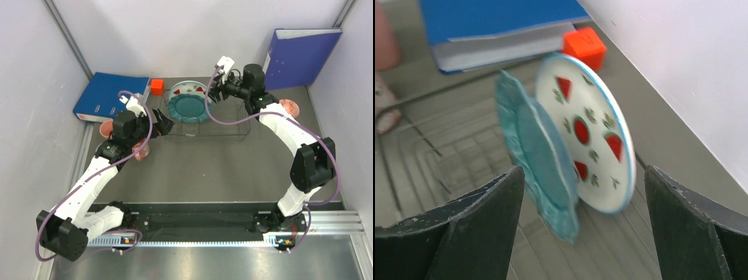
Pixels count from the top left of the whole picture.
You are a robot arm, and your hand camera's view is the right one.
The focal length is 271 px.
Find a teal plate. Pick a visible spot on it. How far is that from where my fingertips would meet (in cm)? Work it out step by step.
Where the fingertips would meet: pixel (584, 173), depth ≈ 14.9 cm
Teal plate: pixel (539, 159), depth ≈ 32.5 cm
Ahead = object depth - fingertip depth = 32.5 - 14.9 = 17.6 cm
Right of the fingertips ≈ -5.8 cm
Down from the fingertips ≈ 0.6 cm
Total distance = sqrt(ahead^2 + right^2 + down^2) = sqrt(17.6^2 + (-5.8)^2 + 0.6^2) = 18.5 cm
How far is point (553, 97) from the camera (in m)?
0.351
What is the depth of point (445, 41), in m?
0.417
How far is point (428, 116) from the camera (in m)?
0.432
